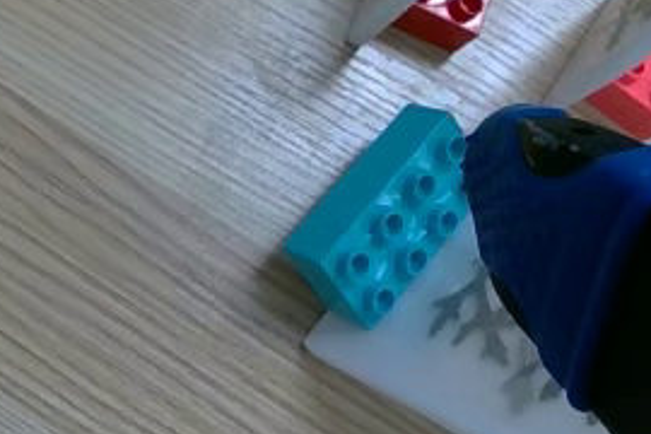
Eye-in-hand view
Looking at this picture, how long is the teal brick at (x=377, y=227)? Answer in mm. 68 millimetres
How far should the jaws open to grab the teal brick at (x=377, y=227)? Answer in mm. 37 millimetres
